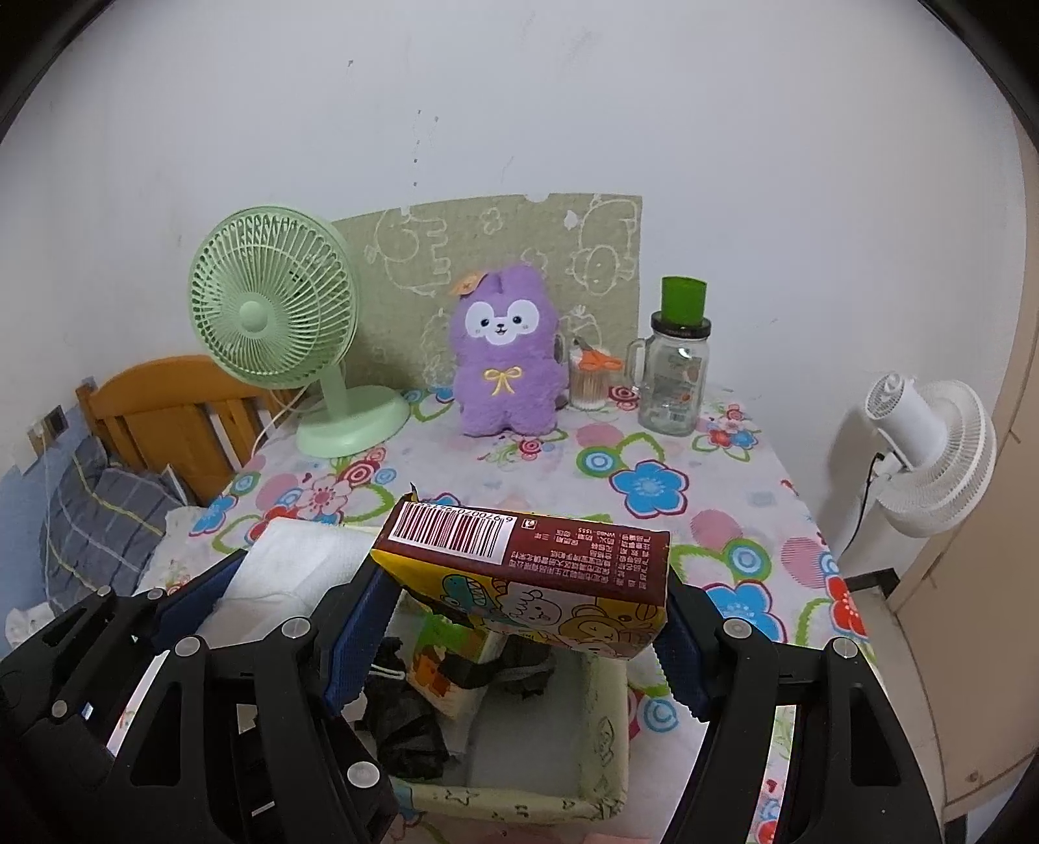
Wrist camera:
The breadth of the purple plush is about 4.7 inches.
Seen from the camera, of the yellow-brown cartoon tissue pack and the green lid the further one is the green lid.
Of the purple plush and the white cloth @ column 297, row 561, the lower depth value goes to the white cloth.
